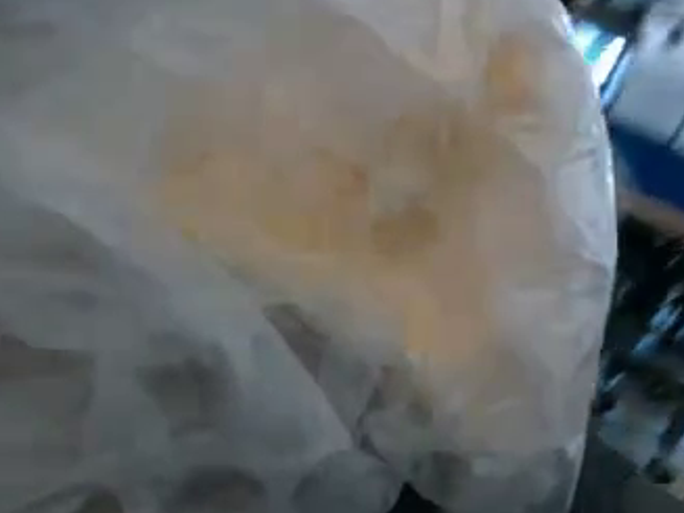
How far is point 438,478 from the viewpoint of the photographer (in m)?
0.067

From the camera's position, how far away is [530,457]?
68 mm

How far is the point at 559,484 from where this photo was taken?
66mm

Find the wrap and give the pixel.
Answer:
[214, 229]

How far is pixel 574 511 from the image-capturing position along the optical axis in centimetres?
6.2

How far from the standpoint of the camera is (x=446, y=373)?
0.240 feet
